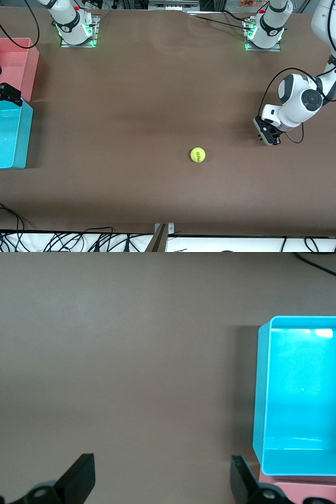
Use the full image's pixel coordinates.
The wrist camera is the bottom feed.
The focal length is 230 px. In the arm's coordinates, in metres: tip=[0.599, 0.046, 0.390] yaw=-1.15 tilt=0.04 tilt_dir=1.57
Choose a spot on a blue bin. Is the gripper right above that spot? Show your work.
Blue bin: pixel (261, 393)
Spot straight below the gripper: (179, 385)
Gap right in the image ≈ 0.175 m
Gap up in the image ≈ -0.013 m
Image right, in the arm's axes = (cos(yaw), sin(yaw)) = (cos(-1.15), sin(-1.15)) = (0.408, -0.913)
Image up, in the arm's axes = (-sin(yaw), cos(yaw)) = (0.913, 0.408)
Move = gap right * image right + gap up * image up = 0.175 * (0.408, -0.913) + (-0.013) * (0.913, 0.408) = (0.060, -0.165) m
New position = tip + move = (0.599, 0.046) + (0.060, -0.165) = (0.659, -0.119) m
Distance to move = sqrt(0.060^2 + (-0.165)^2) = 0.176 m
Lined up (within 0.02 m)? 0.176 >= 0.02, so no
